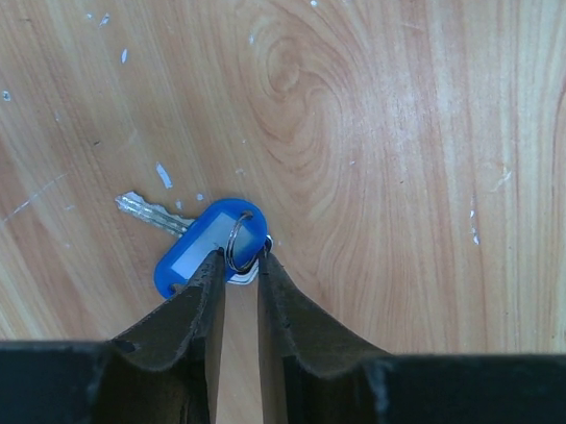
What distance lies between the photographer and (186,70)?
0.429 feet

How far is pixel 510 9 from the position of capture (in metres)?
0.127

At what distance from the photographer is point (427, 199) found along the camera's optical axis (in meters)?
0.148

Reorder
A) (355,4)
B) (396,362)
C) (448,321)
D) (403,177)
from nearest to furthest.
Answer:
(396,362) < (355,4) < (403,177) < (448,321)

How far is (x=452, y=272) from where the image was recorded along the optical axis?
159mm

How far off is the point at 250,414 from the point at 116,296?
7.4 centimetres

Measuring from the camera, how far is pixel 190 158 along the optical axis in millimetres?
141

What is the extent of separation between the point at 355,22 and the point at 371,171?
0.145 feet

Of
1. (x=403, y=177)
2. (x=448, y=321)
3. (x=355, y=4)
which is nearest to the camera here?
(x=355, y=4)

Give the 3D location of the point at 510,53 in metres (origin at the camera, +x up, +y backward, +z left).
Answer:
(0.045, -0.131, -0.064)

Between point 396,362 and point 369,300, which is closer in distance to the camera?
point 396,362

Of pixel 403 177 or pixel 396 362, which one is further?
pixel 403 177

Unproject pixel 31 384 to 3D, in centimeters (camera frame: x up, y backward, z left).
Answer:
(-1.2, -3.1, 1.8)

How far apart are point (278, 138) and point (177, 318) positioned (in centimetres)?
7.0

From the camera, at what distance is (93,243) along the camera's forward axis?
0.152 meters

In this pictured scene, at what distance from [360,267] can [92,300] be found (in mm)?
98

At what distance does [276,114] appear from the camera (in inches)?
5.37

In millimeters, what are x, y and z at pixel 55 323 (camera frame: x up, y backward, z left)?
(-43, -165, 87)

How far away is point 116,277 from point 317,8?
0.111 m

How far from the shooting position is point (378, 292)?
162 millimetres

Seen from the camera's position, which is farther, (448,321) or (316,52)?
(448,321)

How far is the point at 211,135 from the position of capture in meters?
0.139
